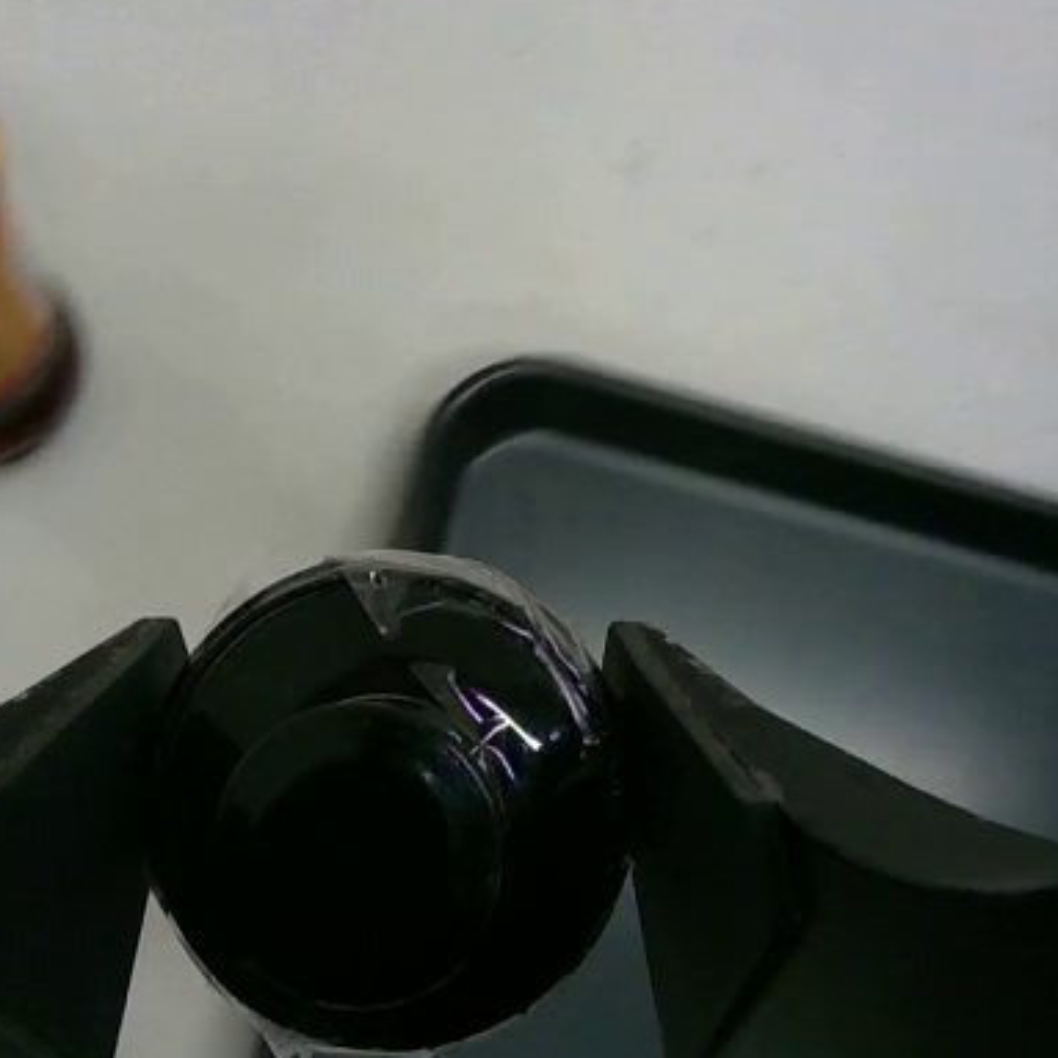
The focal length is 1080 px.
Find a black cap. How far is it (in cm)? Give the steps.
Location: (388, 802)
Edge pixels: (341, 558), (424, 1054)
Span in pixels = √((424 − 341)² + (1054 − 558)²) = 503 px
Actual span ≈ 5.5 cm
Distance from the camera = focal length × actual span ÷ span in pixels = 1080 × 5.5 ÷ 503 = 11.8 cm
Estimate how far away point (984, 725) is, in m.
0.324
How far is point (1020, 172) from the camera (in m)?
0.386
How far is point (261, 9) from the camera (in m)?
0.370
